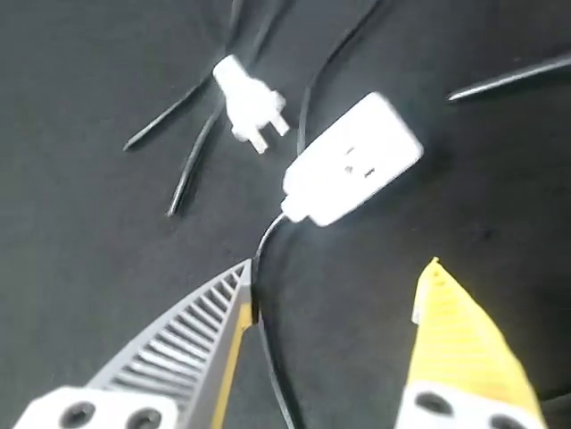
Are the camera and the socket near <357, 164> separated by more than 10 centimetres? Answer: Yes.
From this vantage point, how far off is the loose plug near <248, 106>, in cm? Digits only. Answer: 19.0
Compared with point <19, 144>, is point <157, 248> closer to the camera? Answer: Yes.
what is distance between the loose plug near <248, 106> and the socket near <357, 164>
[cm] Digits only. Answer: 6.2
how far is point <287, 119> from point <119, 272> in real life
[cm] Digits only. Answer: 12.3
